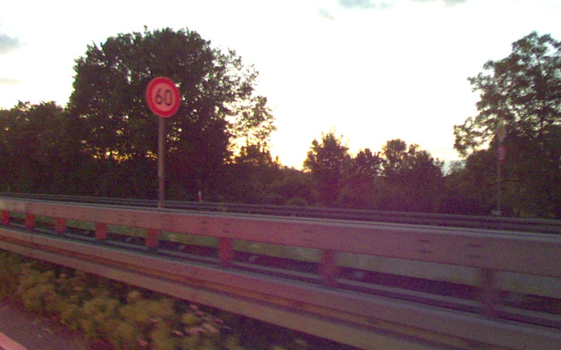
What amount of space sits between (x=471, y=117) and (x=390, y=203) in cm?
793

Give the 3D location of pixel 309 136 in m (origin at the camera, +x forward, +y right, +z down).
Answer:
(40.95, 2.39, -3.03)

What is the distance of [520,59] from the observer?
28.6m

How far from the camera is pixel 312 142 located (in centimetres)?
4078

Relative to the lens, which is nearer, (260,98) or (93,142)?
(260,98)

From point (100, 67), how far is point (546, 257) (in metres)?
32.9

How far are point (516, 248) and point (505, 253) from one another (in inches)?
54.4

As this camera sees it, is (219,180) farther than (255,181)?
No

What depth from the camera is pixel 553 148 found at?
1072 inches

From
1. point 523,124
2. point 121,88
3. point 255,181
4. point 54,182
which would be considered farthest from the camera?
point 54,182

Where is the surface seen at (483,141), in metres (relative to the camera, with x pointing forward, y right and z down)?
(30.58, 12.75, -2.02)

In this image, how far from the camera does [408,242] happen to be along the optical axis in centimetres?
1465

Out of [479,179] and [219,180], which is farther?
[219,180]

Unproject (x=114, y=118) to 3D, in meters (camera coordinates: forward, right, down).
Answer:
(34.76, -10.80, -3.62)

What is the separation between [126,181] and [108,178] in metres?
1.38

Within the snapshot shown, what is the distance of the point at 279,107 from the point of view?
34468 millimetres

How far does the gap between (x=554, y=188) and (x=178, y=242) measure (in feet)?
99.6

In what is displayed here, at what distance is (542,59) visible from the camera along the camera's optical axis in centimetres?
2951

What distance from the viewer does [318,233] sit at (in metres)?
18.2

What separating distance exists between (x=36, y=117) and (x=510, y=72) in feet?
139

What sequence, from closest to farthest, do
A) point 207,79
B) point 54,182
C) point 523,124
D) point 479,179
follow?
1. point 523,124
2. point 479,179
3. point 207,79
4. point 54,182

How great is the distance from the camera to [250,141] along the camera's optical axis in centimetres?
3240

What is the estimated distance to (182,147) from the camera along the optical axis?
3011 cm
